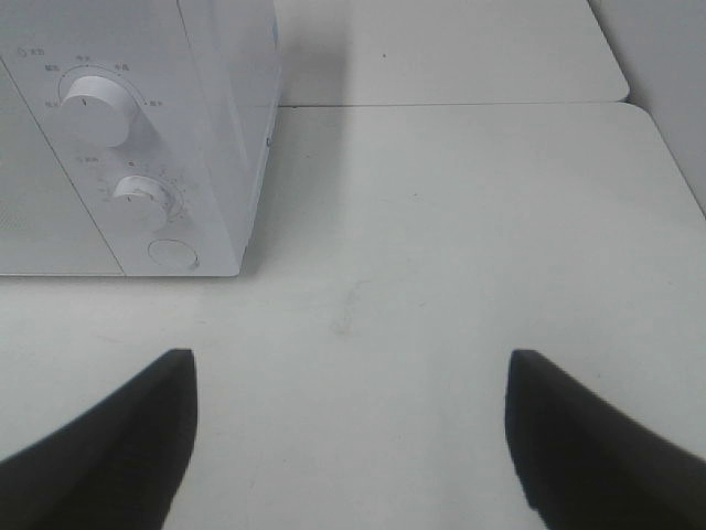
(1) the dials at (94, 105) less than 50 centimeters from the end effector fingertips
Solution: Yes
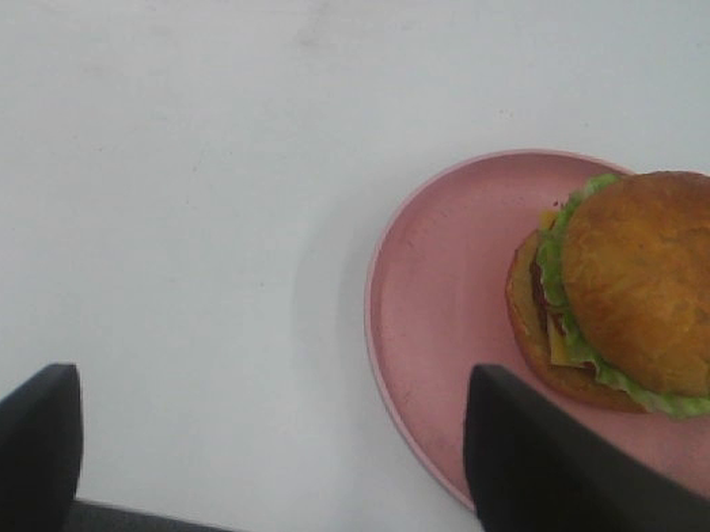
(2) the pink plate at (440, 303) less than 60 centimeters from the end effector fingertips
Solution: Yes
